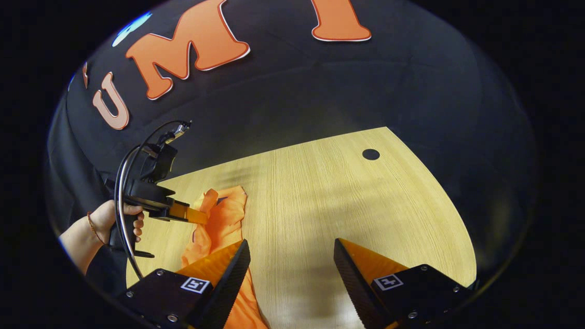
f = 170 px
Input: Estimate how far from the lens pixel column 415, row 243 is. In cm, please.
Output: approx. 23.2 centimetres
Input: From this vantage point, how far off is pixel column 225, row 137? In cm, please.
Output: approx. 54.0 centimetres
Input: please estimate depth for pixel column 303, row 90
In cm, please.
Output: approx. 42.5 centimetres
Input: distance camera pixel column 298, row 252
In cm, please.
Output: approx. 29.4 centimetres
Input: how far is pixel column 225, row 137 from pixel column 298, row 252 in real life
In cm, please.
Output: approx. 46.7 centimetres
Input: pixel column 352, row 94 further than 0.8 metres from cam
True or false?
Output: false
